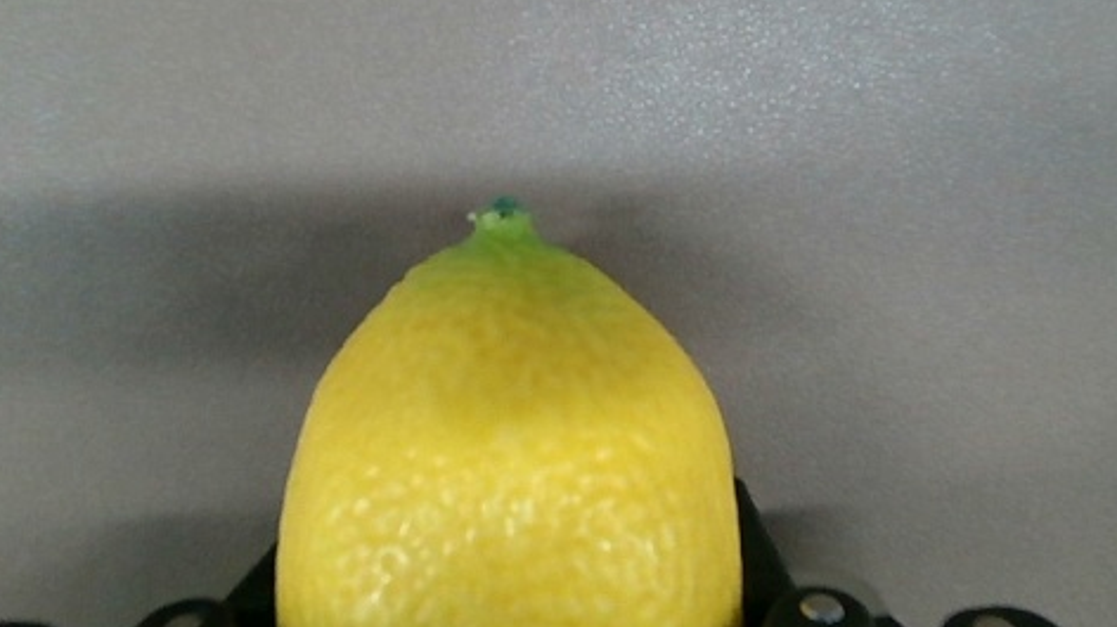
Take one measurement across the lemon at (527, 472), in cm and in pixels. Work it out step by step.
True span ≈ 5.6 cm
Edges: (289, 472), (732, 472)
Span in the image = 732 - 289 = 443 px
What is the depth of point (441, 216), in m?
0.15
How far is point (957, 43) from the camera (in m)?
0.15
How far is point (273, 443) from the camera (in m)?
0.15
